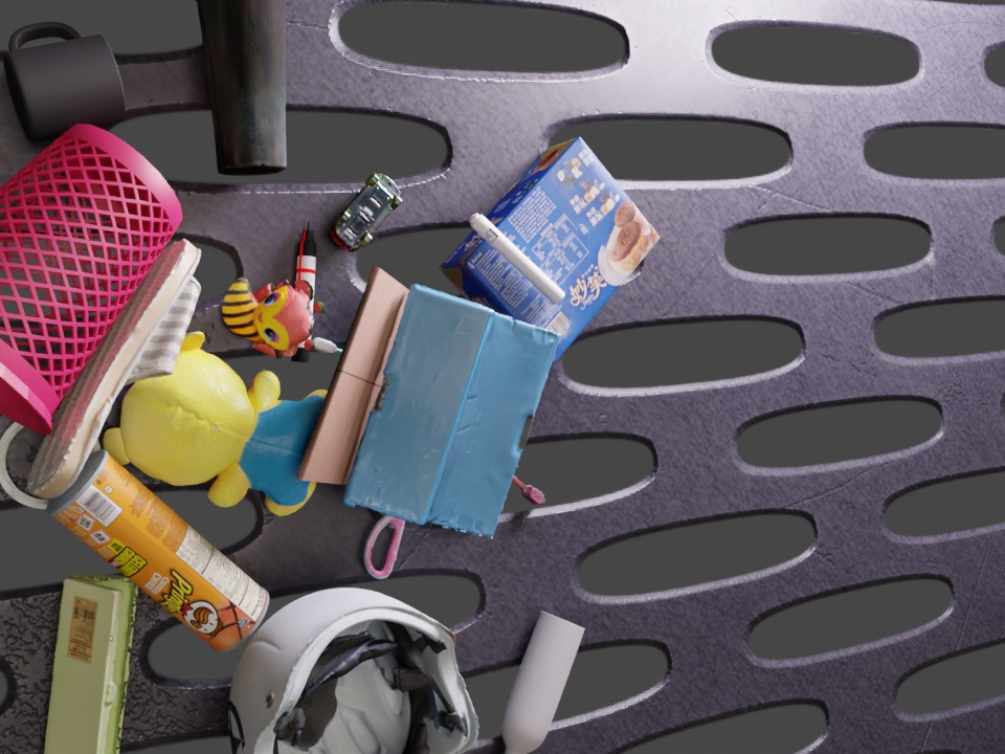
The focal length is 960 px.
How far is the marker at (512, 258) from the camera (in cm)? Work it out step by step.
Opposite edges: (471, 216), (562, 300)
Physical size parallel to the image plane ≈ 13.0 cm
Size in pixels = sqrt((562 - 471)^2 + (300 - 216)^2) = 124 px
Distance from the camera = focal length * physical size / size in pixels = 960 * 13.0 / 124 = 100.6 cm
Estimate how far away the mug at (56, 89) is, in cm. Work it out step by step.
Opposite edges: (6, 80), (122, 80)
Physical size parallel to the image plane ≈ 10.7 cm
Size in pixels = 122 - 6 = 116 px
Distance from the camera = focal length * physical size / size in pixels = 960 * 10.7 / 116 = 88.6 cm
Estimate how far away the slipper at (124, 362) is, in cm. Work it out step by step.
Opposite edges: (199, 250), (34, 496)
Physical size parallel to the image plane ≈ 26.6 cm
Size in pixels = sqrt((199 - 34)^2 + (496 - 250)^2) = 296 px
Distance from the camera = focal length * physical size / size in pixels = 960 * 26.6 / 296 = 86.3 cm
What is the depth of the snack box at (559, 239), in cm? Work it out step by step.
Opposite edges: (598, 157), (465, 298)
Physical size parallel to the image plane ≈ 21.6 cm
Size in pixels = sqrt((598 - 465)^2 + (298 - 157)^2) = 194 px
Distance from the camera = focal length * physical size / size in pixels = 960 * 21.6 / 194 = 106.9 cm
